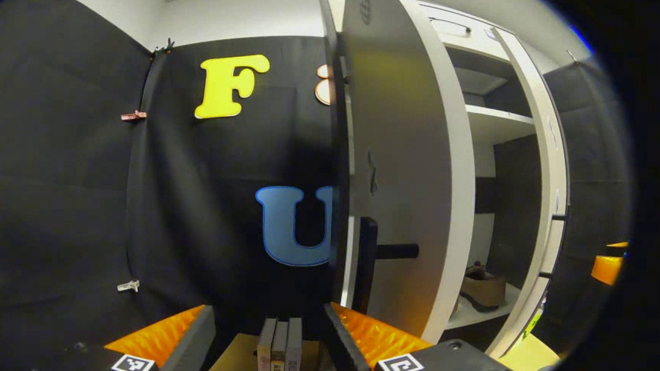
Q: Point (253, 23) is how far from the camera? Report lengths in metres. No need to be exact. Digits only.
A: 0.88
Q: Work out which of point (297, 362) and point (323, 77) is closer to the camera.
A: point (297, 362)
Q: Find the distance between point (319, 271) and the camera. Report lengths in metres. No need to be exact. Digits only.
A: 0.88
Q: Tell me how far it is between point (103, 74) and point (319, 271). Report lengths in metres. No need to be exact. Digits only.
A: 1.15
